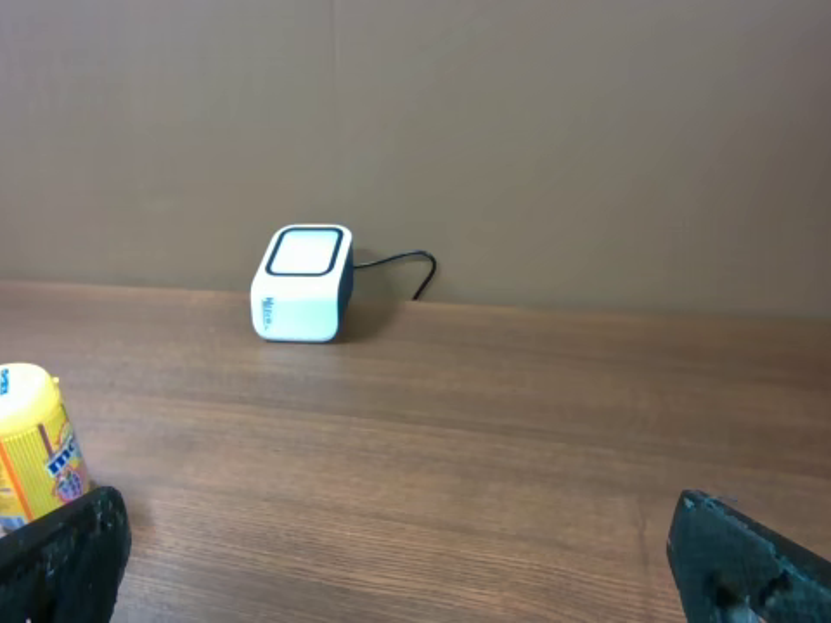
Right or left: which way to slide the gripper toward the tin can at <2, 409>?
left
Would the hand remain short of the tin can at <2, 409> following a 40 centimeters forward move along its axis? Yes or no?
no
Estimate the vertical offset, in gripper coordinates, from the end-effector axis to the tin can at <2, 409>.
11.1 centimeters down
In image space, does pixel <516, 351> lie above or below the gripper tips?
above
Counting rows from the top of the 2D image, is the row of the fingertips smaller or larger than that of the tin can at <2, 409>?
larger
